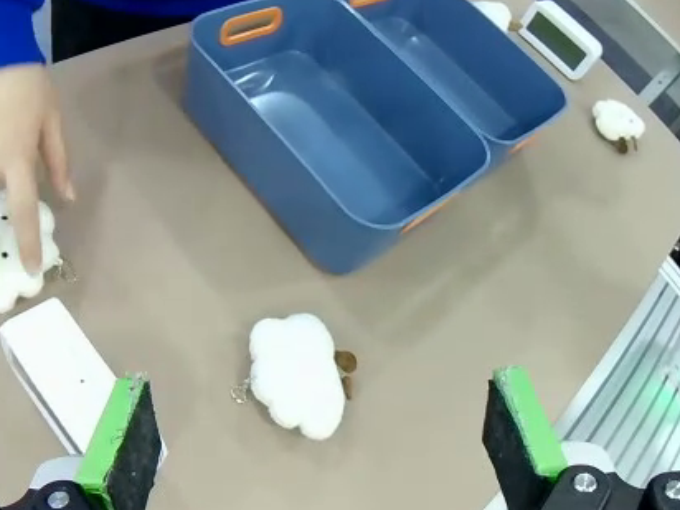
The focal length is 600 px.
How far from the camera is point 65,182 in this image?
0.42 metres

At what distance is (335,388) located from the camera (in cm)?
45.0

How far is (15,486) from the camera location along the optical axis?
1.181ft

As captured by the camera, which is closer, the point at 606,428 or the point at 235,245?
the point at 235,245

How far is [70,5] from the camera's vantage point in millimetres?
711

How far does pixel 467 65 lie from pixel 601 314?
37.0 cm

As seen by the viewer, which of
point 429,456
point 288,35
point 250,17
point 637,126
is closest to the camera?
point 429,456

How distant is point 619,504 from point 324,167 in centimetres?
53.0

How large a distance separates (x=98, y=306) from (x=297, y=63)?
37.0cm

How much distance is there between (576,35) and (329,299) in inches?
25.19

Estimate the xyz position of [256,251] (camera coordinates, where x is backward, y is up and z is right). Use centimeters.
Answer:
(-53.1, 0.3, -7.4)

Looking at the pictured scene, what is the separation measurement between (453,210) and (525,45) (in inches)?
17.22

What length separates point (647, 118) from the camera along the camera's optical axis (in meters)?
0.96

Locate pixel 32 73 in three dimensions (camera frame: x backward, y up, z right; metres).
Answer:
(-0.373, 0.128, -0.219)

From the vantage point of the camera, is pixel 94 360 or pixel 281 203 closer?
pixel 94 360

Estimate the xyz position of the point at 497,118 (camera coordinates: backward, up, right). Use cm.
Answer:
(-75.9, 17.9, 20.9)

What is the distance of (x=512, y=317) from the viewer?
1.971 feet

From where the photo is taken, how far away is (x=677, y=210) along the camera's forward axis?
83.9cm

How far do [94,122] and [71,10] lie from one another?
0.987ft

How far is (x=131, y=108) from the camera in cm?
56.3

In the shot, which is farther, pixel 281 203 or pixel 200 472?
pixel 281 203

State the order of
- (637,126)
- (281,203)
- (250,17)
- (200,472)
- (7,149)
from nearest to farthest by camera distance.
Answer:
(7,149)
(200,472)
(281,203)
(250,17)
(637,126)

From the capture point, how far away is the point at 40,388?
33.9 cm
